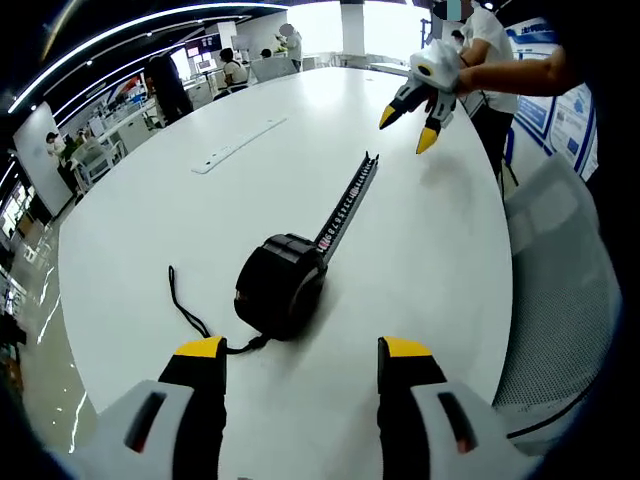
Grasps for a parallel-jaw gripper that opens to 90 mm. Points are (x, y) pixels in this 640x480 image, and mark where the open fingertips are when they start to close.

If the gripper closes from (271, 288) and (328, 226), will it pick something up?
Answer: No

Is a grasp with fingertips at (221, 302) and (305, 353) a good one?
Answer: No

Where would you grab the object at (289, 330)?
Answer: [[233, 279], [334, 289]]

